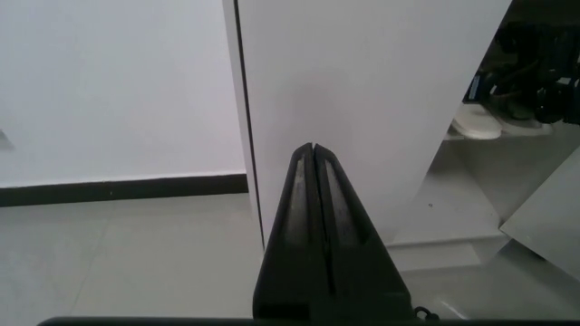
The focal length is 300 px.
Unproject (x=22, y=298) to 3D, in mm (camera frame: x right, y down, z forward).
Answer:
(-545, 271, 597)

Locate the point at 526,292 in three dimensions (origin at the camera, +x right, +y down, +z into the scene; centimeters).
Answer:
(49.1, 26.6, 61.2)

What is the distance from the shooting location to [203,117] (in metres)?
0.602

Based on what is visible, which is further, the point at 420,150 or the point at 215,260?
the point at 215,260

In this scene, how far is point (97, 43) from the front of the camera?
0.495 m

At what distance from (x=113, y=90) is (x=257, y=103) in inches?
15.87

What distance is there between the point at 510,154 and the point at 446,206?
0.145 m

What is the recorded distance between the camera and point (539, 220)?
48.9 centimetres

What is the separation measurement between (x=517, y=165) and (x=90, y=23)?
0.764 meters

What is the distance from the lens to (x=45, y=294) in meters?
0.600

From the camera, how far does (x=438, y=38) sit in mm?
263

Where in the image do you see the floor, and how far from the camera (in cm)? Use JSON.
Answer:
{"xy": [119, 263], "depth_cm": 63.7}

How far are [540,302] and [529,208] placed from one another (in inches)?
9.97

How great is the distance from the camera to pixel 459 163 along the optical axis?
0.644 m

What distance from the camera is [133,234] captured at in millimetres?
675

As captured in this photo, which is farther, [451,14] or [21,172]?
[21,172]

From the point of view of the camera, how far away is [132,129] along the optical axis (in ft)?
1.999

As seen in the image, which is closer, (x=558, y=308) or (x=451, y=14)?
(x=451, y=14)
